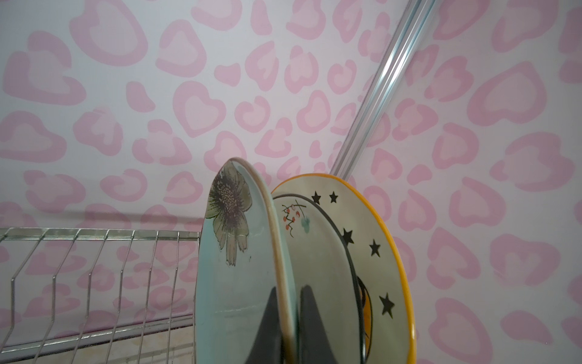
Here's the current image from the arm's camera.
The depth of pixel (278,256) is 8cm.
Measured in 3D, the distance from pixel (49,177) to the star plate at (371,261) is 41cm.
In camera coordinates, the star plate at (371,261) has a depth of 15cm.
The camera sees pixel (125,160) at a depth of 30cm.
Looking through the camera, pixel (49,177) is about 28cm away.
